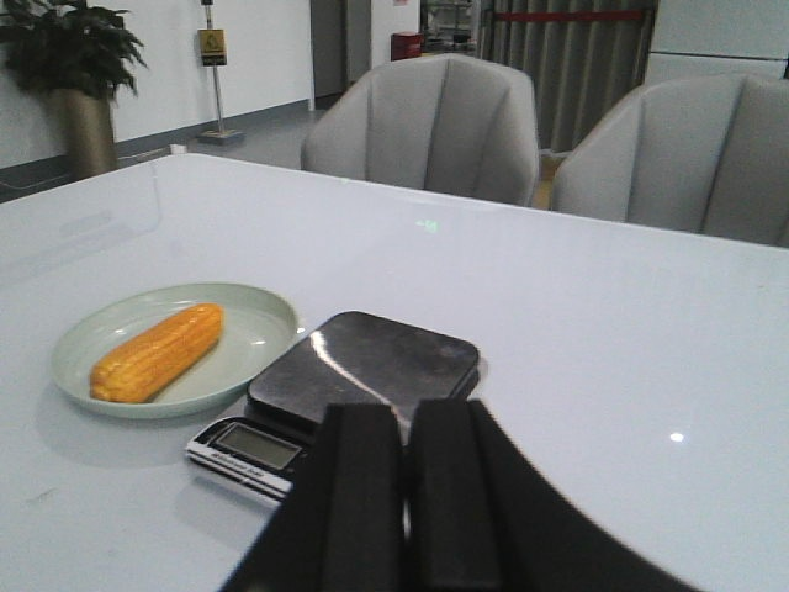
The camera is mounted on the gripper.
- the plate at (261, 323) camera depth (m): 0.57
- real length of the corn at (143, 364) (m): 0.12
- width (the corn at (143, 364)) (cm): 4
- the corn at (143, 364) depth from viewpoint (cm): 46
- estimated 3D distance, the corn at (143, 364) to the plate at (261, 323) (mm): 130
